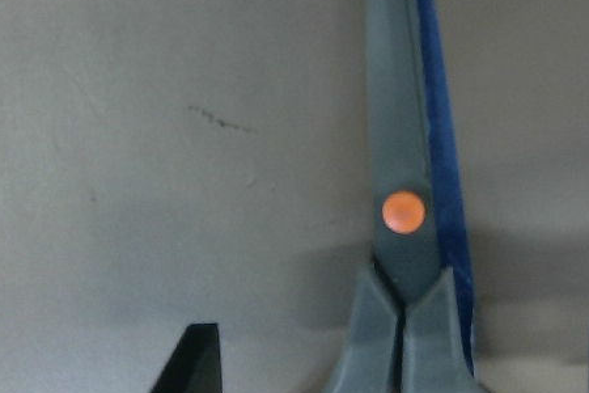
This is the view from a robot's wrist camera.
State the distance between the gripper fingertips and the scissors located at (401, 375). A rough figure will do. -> 1 centimetre.
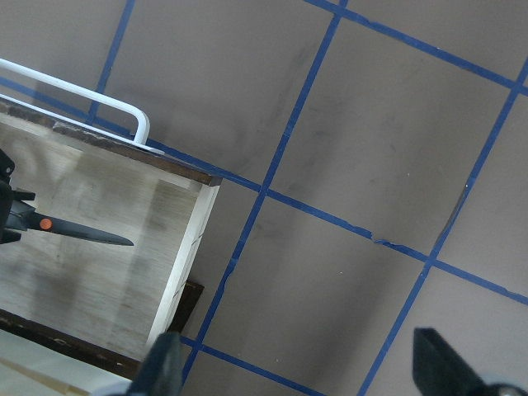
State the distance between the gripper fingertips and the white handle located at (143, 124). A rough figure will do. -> 26 centimetres.
